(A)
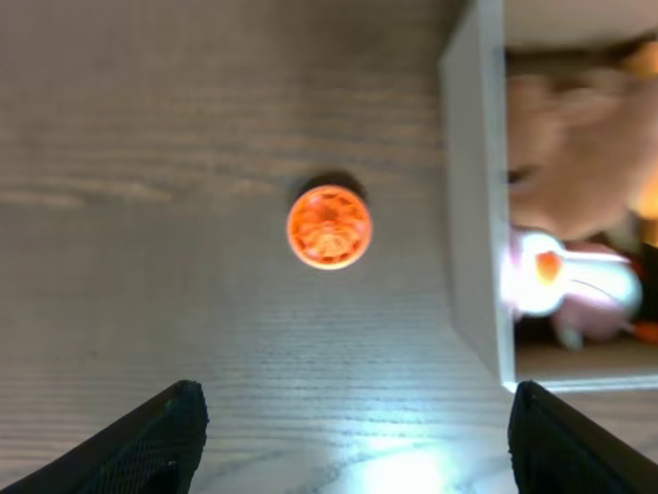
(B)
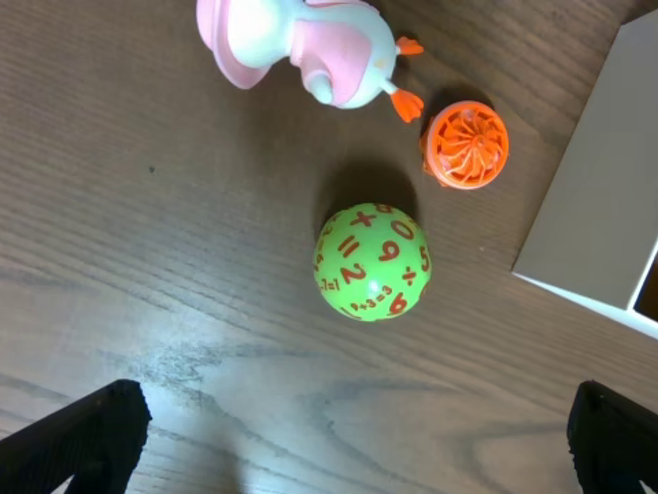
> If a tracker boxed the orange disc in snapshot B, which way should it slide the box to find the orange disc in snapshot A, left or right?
left
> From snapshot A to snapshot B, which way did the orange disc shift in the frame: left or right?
right
